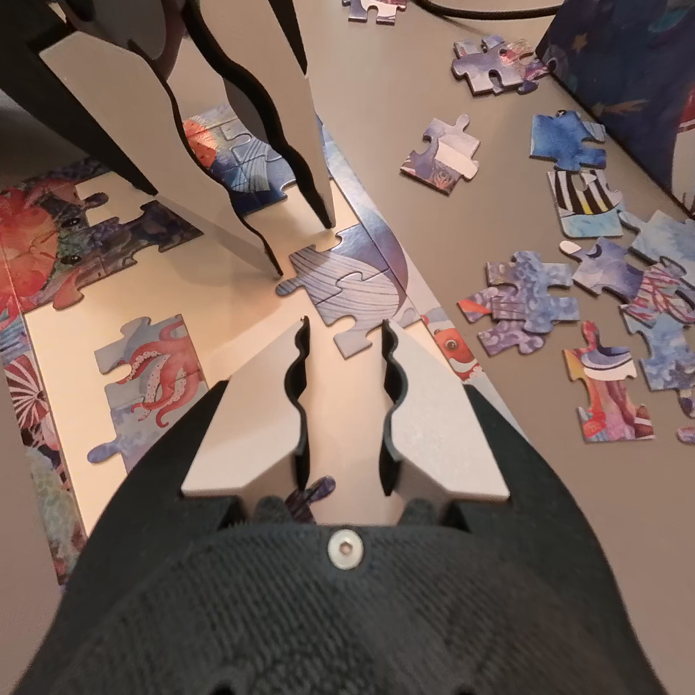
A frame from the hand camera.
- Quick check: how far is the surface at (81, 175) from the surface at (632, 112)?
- Approximately 34 cm.
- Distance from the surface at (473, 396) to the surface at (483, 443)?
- Approximately 2 cm.
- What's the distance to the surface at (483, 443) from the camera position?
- Approximately 7 cm.
